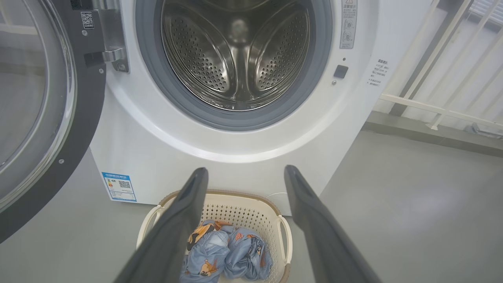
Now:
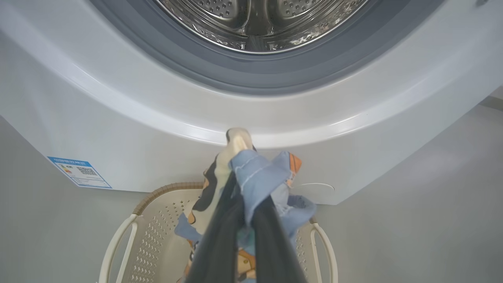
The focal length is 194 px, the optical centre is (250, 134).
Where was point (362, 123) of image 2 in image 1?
[297, 146]
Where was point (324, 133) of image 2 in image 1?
[277, 153]
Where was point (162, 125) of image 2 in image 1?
[183, 148]
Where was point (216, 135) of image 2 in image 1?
[213, 155]
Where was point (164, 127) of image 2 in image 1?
[184, 149]
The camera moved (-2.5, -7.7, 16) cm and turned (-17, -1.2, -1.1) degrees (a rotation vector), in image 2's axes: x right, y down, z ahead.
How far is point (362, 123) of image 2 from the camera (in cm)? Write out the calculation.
In image 1: (297, 146)
Lens distortion: small
Without the rotation = (297, 146) rotated by (17, 1.2, 1.1) degrees = (303, 88)
Disparity in x = 303 - 362 = -59 px
Pixels from centre = 303 - 250 = 53 px
Depth = (focal length * move right - pixels from centre * move ahead) / disparity = (194 * (-2.5) - 53 * 16) / (-59) = (-485 - 848) / (-59) = -1333 / (-59) = 22.6 cm
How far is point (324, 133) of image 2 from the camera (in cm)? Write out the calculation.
In image 1: (277, 153)
Lens distortion: small
Without the rotation = (277, 153) rotated by (17, 1.2, 1.1) degrees = (282, 95)
Disparity in x = 282 - 324 = -42 px
Pixels from centre = 282 - 250 = 32 px
Depth = (focal length * move right - pixels from centre * move ahead) / disparity = (194 * (-2.5) - 32 * 16) / (-42) = (-485 - 512) / (-42) = -997 / (-42) = 23.7 cm
